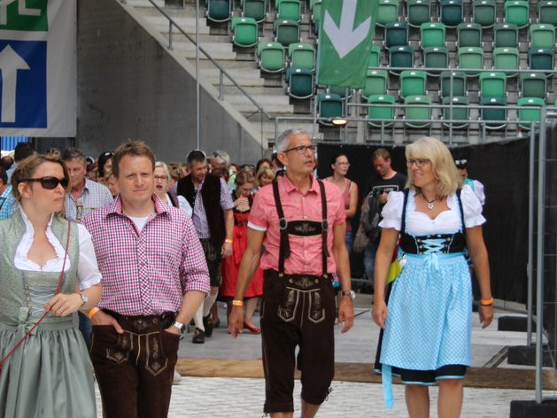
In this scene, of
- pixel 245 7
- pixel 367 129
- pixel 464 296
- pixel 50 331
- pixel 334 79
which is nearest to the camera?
pixel 50 331

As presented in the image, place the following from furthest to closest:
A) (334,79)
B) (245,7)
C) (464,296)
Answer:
1. (245,7)
2. (334,79)
3. (464,296)

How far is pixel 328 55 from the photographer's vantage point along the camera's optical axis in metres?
14.1

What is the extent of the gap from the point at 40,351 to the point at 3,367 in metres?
0.17

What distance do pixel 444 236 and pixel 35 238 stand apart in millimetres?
2548

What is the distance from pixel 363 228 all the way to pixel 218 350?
397 cm

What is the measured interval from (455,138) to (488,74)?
2346 mm

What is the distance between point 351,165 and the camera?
18194 millimetres

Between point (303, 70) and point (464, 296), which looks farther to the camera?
point (303, 70)

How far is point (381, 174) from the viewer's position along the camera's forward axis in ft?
51.7

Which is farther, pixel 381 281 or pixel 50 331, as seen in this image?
pixel 381 281

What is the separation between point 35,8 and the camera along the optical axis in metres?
22.2

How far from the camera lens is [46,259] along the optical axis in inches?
227

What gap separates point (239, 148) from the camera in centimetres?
2055

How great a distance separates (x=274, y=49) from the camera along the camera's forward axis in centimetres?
2301

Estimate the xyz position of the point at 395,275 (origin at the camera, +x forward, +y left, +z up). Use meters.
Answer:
(7.62, -0.64, -0.37)

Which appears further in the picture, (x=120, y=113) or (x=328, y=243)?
(x=120, y=113)

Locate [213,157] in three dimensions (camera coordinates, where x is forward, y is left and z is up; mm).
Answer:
(14053, 660, 528)

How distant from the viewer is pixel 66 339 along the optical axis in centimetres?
574

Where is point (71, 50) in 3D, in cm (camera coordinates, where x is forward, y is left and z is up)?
(2284, 345, 263)

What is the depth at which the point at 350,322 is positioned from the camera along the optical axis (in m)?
7.85

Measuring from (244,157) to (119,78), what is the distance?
335 cm

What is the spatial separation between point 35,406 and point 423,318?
2.52 metres
